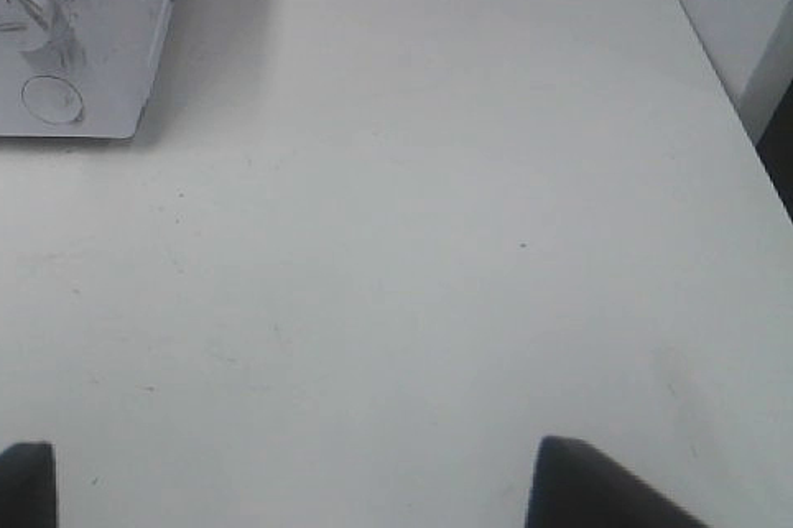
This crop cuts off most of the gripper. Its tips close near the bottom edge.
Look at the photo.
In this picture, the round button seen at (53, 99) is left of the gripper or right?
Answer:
left
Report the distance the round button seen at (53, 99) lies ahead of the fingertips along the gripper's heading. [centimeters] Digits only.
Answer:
41.0
